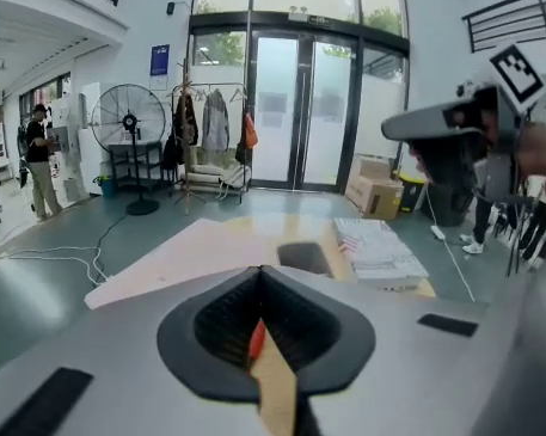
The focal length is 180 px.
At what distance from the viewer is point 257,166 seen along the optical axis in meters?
2.652

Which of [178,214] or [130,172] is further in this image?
[130,172]

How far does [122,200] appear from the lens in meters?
1.954

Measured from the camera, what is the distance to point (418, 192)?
2280mm

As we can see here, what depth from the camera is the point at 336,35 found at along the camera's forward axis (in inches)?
67.33

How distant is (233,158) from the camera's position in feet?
8.711

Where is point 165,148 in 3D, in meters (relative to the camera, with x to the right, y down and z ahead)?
(-1.431, -0.879, 2.022)

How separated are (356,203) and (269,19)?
9.348 feet

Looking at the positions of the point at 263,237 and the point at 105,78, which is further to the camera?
the point at 105,78

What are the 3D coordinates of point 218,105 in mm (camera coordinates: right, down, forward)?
(-684, -1390, 1898)

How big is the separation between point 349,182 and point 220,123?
2030 millimetres

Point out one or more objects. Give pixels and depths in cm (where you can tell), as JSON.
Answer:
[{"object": "container", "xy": [305, 257], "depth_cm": 33.7}, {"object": "red handle", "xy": [256, 337]}]

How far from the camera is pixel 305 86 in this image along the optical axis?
6.865 ft

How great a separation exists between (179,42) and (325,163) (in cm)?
277.2

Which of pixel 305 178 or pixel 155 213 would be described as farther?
pixel 305 178

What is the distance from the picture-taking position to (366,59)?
189.4 cm

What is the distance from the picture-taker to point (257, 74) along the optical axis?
1.998 meters

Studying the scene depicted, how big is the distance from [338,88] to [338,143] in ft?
2.696
